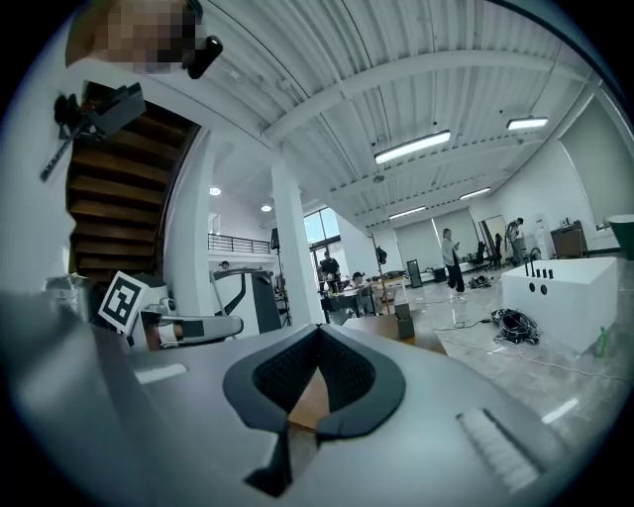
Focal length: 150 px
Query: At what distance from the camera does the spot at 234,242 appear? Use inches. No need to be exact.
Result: Roughly 286 inches.
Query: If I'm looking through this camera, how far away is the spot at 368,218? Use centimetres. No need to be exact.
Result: Somewhere near 467 centimetres.
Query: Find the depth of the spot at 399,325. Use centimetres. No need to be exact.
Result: It's 68 centimetres away.
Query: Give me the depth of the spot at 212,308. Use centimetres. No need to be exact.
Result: Roughly 82 centimetres from the viewpoint.
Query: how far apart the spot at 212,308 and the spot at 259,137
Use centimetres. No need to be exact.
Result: Around 165 centimetres.
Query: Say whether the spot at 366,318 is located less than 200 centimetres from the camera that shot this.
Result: yes
